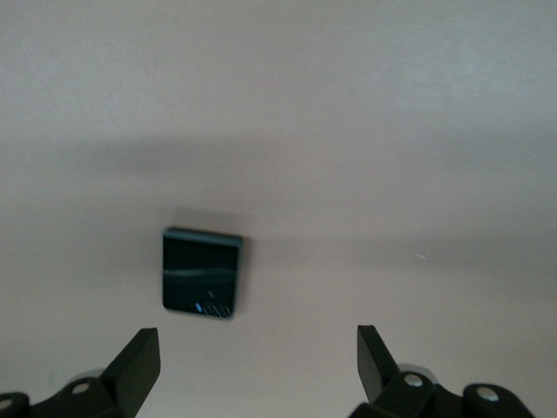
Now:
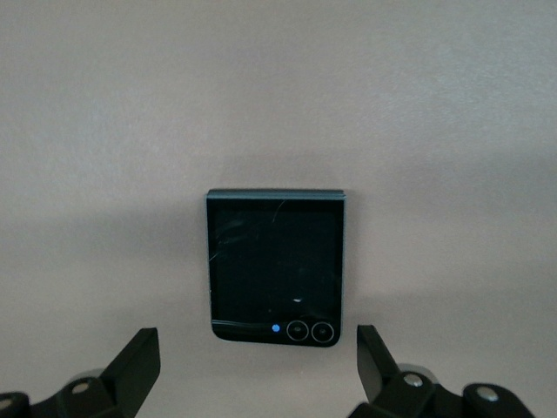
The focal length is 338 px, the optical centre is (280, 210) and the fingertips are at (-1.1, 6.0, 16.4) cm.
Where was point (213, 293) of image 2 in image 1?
[164, 287]
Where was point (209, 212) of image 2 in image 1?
[164, 244]
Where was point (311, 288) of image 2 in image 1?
[218, 288]
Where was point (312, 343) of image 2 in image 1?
[216, 315]
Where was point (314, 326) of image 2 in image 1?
[218, 306]
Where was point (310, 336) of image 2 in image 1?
[215, 311]
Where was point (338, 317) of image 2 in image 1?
[231, 302]
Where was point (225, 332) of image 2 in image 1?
[170, 307]
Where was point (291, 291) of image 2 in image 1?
[207, 288]
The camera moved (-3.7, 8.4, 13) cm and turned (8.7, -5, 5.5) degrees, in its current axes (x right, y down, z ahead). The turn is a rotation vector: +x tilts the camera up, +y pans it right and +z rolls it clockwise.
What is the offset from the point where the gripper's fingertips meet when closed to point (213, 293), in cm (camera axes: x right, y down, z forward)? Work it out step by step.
In image 1: (164, 287)
Lens distortion: small
With the camera's turn undone = (164, 287) rotated by (-8.7, 5, -5.5) degrees = (202, 350)
Disparity in y = 350 - 293 = 57 px
Pixels from centre = 350 - 210 = 140 px
Depth = (focal length × move down - pixels from centre × move ahead) / disparity = (338 × 8.4 - 140 × 13) / 57 = (2839.2 - 1820) / 57 = 1019.2 / 57 = 17.9 cm
Right of the camera = (x - centre x) × depth / focal length = (213 - 280) × 17.9 / 338 = -3.5 cm
Down from the camera = (y - centre y) × depth / focal length = (293 - 210) × 17.9 / 338 = 4.4 cm
Offset = (right, down, depth) - fingertips = (-3.5, 4.4, 17.9) - (-1.1, 6.0, 16.4) = (-2.4, -1.6, 1.5) cm
Between the fingers? no
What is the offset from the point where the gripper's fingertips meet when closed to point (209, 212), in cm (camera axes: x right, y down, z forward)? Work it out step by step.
In image 1: (164, 244)
Lens distortion: small
With the camera's turn undone = (164, 244) rotated by (-8.7, 5, -5.5) degrees = (199, 305)
Disparity in y = 305 - 212 = 93 px
Pixels from centre = 305 - 210 = 95 px
Depth = (focal length × move down - pixels from centre × move ahead) / disparity = (338 × 8.4 - 95 × 13) / 93 = (2839.2 - 1235) / 93 = 1604.2 / 93 = 17.2 cm
Right of the camera = (x - centre x) × depth / focal length = (209 - 280) × 17.2 / 338 = -3.6 cm
Down from the camera = (y - centre y) × depth / focal length = (212 - 210) × 17.2 / 338 = 0.1 cm
Offset = (right, down, depth) - fingertips = (-3.6, 0.1, 17.2) - (-1.1, 6.0, 16.4) = (-2.5, -5.9, 0.8) cm
Between the fingers? no
